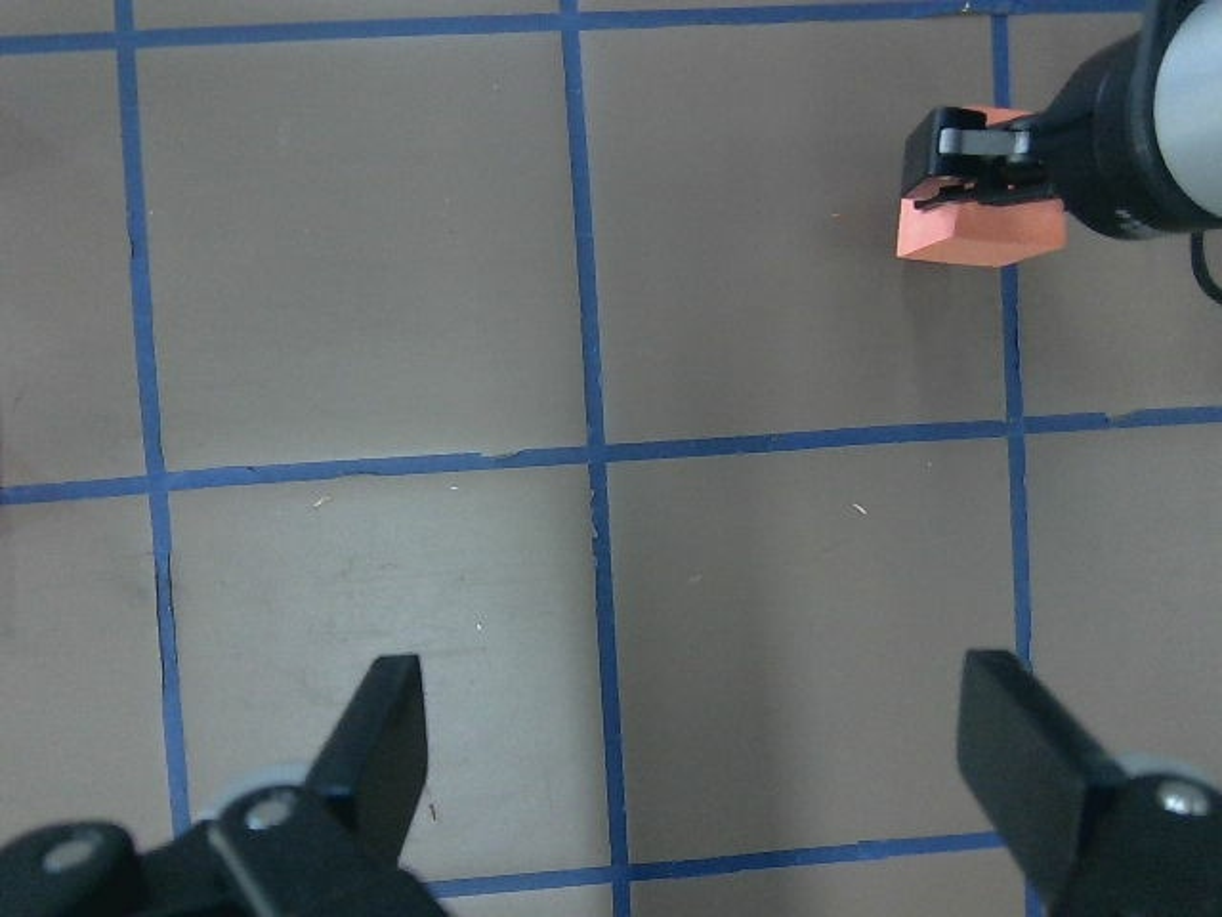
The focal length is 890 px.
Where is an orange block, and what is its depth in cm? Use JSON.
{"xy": [951, 234], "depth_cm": 42.8}
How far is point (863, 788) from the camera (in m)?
0.51
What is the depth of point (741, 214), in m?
0.50
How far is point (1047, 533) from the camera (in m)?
0.51
